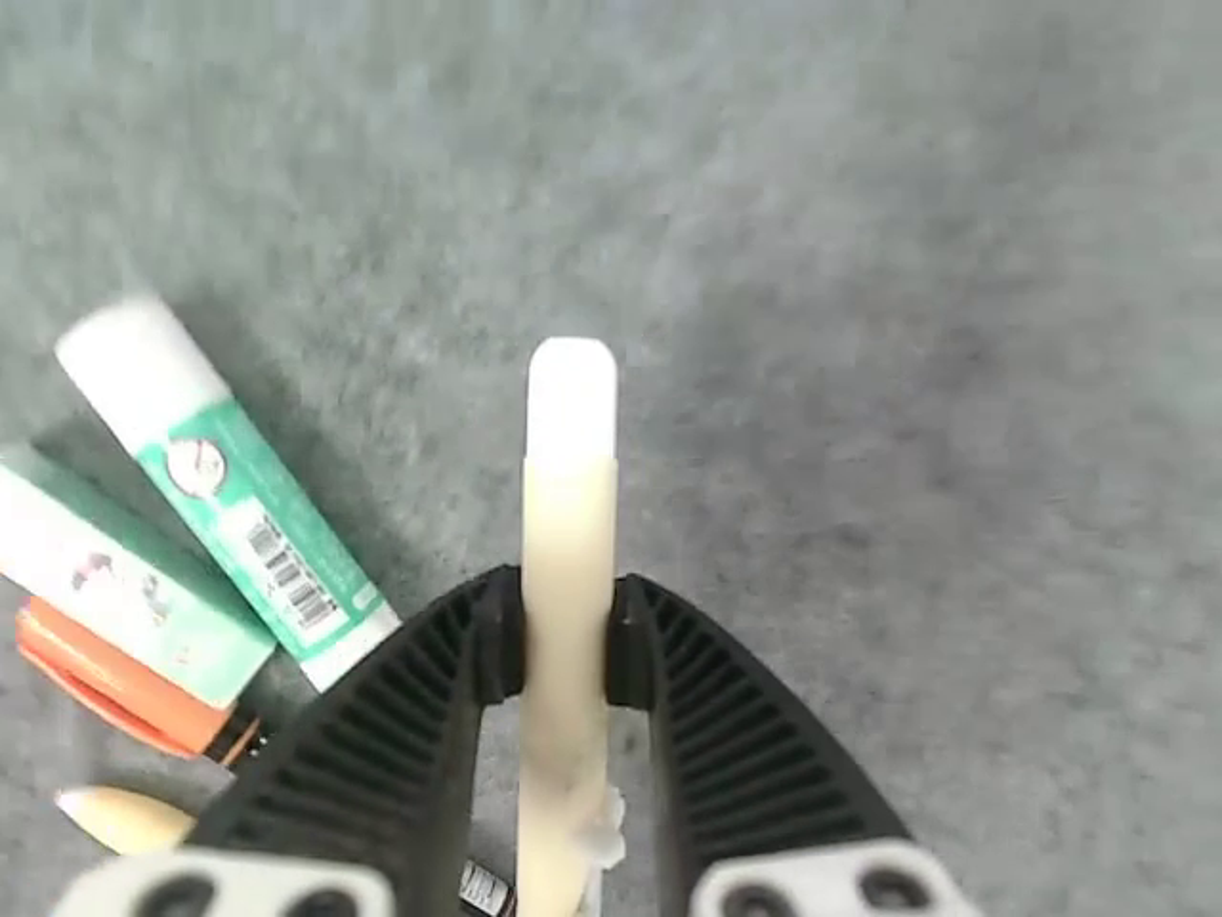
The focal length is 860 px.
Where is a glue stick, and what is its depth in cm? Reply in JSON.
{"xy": [134, 362], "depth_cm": 14.6}
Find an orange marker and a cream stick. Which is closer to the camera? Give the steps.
Orange marker: at (121, 688), depth ≈ 15.6 cm
Cream stick: at (569, 390), depth ≈ 12.0 cm
Compare the depths: 12.0 < 15.6
Answer: cream stick
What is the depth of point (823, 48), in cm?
17.8
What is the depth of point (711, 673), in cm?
10.8
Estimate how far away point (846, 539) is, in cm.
19.3
